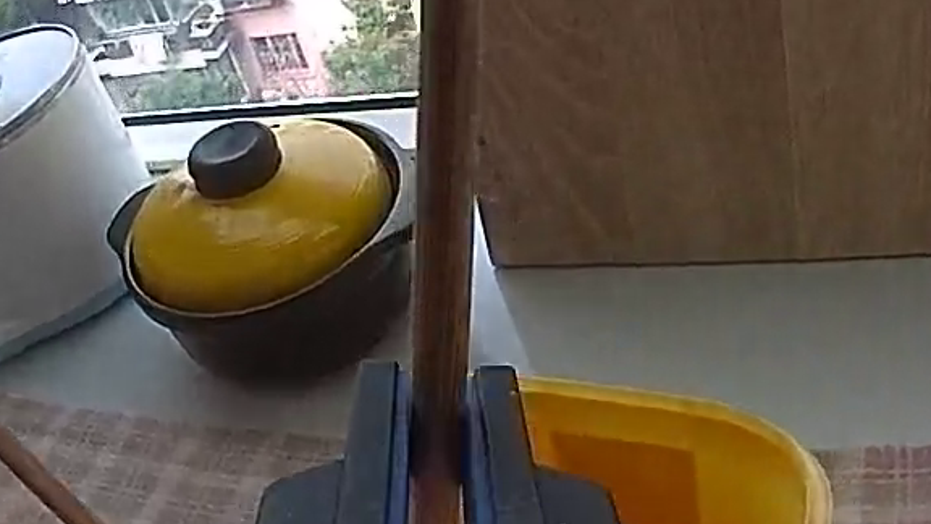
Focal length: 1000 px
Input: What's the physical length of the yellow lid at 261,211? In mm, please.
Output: 146 mm
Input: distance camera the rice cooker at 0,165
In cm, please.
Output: 55.4 cm
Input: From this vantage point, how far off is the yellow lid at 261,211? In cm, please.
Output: 50.6 cm
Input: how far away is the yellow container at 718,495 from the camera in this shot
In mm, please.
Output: 297 mm
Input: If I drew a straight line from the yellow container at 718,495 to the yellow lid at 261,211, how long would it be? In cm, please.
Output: 28.5 cm
